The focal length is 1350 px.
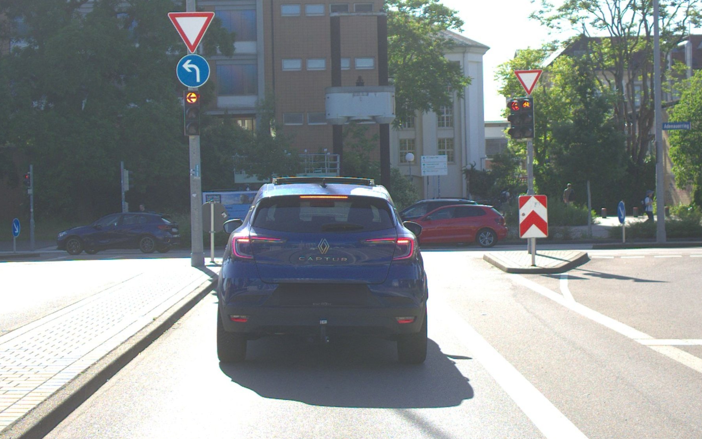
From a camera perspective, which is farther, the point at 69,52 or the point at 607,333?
the point at 69,52

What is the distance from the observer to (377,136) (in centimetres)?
7836

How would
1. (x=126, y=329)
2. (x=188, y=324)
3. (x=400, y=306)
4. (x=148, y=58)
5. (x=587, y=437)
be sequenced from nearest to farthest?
(x=587, y=437) < (x=400, y=306) < (x=126, y=329) < (x=188, y=324) < (x=148, y=58)

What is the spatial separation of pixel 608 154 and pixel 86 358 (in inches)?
1566

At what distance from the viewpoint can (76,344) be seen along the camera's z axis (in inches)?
474

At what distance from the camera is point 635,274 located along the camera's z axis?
23.7 m

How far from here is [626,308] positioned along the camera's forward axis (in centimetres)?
1748

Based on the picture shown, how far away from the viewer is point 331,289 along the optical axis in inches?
427

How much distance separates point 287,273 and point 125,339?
2362 mm

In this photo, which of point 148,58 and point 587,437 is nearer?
point 587,437

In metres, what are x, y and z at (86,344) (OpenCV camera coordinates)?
(-2.37, 1.11, 12.06)

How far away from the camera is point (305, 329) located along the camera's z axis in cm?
1077

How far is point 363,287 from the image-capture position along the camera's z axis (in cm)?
1081

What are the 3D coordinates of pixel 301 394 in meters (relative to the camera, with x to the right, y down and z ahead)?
(-0.37, 1.30, 10.12)

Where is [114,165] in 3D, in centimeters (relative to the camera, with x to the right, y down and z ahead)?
(-1091, -250, 6205)

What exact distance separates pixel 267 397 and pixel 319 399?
1.27 feet

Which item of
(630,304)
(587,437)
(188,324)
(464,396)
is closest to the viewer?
(587,437)

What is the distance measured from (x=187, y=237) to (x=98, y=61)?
59.8 ft

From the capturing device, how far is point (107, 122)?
6201 centimetres

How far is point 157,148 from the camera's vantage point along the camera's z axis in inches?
2605

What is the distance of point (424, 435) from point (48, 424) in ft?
7.51

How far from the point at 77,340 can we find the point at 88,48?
4956cm

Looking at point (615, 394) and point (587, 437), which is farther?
point (615, 394)
